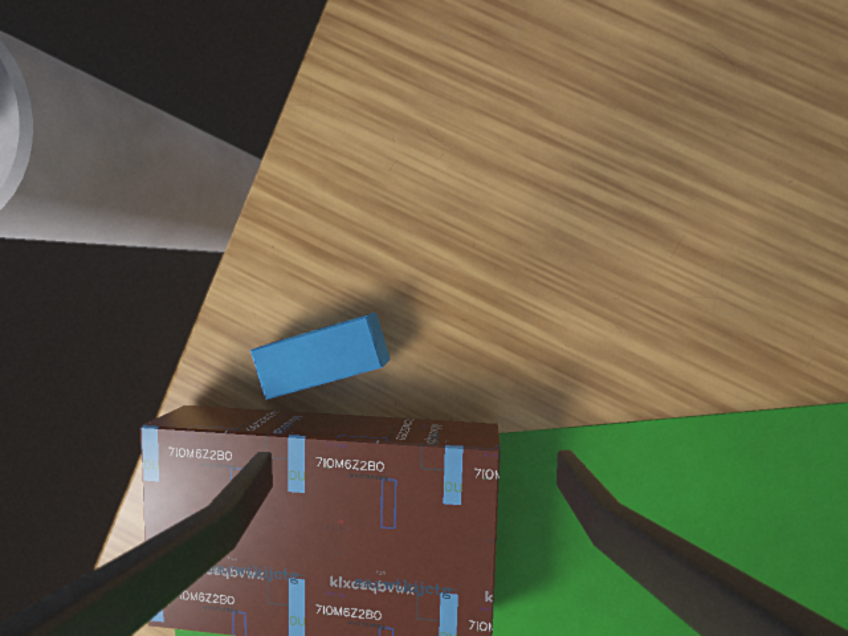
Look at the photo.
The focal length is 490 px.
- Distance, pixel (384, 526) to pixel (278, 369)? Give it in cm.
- Around 7 cm.
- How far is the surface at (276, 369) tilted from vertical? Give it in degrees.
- Around 90 deg.
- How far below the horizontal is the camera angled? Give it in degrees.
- Around 81 deg.
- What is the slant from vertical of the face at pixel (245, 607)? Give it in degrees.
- Around 90 deg.
